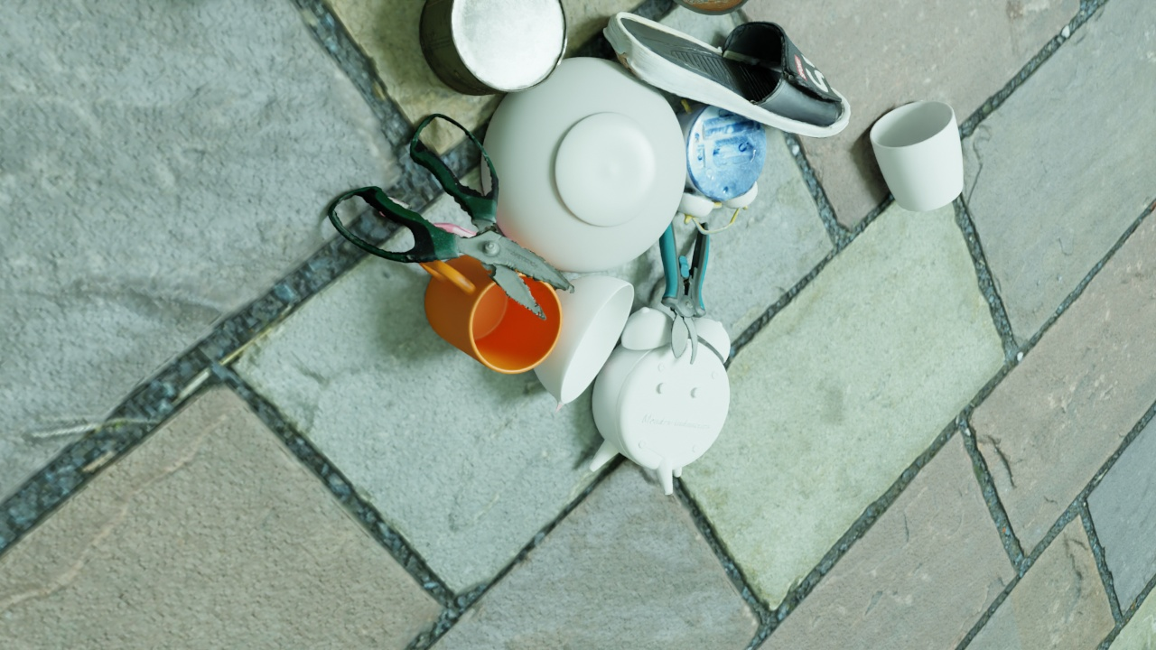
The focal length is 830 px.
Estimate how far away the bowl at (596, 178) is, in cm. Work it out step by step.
Opposite edges: (584, 57), (584, 273)
True span across the view ≈ 17.4 cm
Span in the image = 273 - 57 = 216 px
Depth = focal length × true span / span in the image = 830 × 17.4 / 216 = 66.9 cm
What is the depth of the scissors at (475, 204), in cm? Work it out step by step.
Opposite edges: (419, 123), (570, 291)
True span across the view ≈ 16.4 cm
Span in the image = √((570 - 419)² + (291 - 123)²) = 226 px
Depth = focal length × true span / span in the image = 830 × 16.4 / 226 = 60.2 cm
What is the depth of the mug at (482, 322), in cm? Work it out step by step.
Opposite edges: (424, 294), (557, 339)
True span across the view ≈ 10.9 cm
Span in the image = √((557 - 424)² + (339 - 294)²) = 140 px
Depth = focal length × true span / span in the image = 830 × 10.9 / 140 = 64.6 cm
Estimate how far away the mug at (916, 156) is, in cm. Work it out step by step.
Opposite edges: (918, 101), (918, 212)
True span across the view ≈ 11.7 cm
Span in the image = 212 - 101 = 111 px
Depth = focal length × true span / span in the image = 830 × 11.7 / 111 = 87.5 cm
